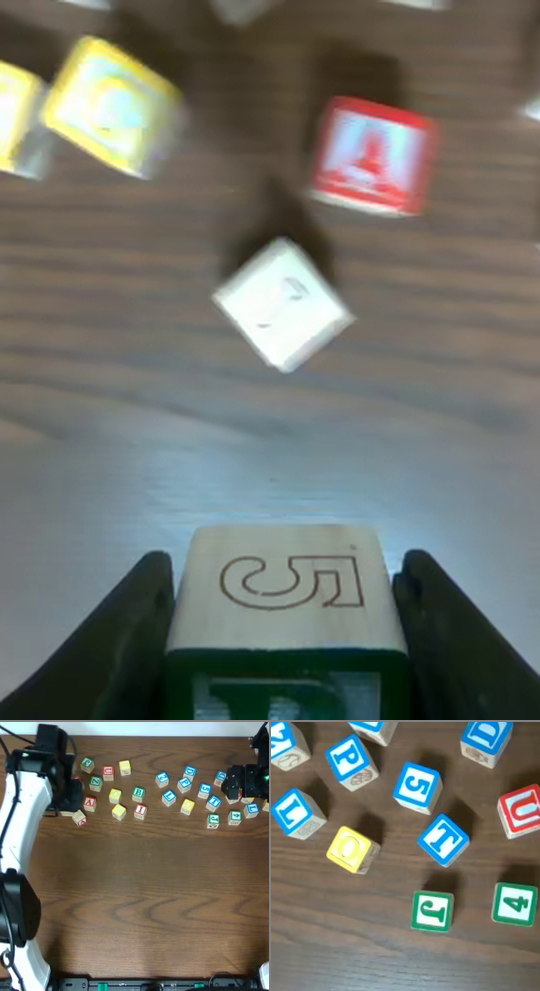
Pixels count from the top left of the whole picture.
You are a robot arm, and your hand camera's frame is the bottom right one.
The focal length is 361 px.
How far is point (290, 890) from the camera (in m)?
0.338
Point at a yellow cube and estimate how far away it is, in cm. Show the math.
Location: (352, 847)
Edge pixels: (343, 868), (361, 835)
Apparent size = √((361 - 343)² + (868 - 835)²) = 38 px
Physical size ≈ 3.1 cm
Depth = focal length · physical size / apparent size = 361 · 3.1 / 38 = 29.5 cm
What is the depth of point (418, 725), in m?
0.311
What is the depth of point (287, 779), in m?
0.335
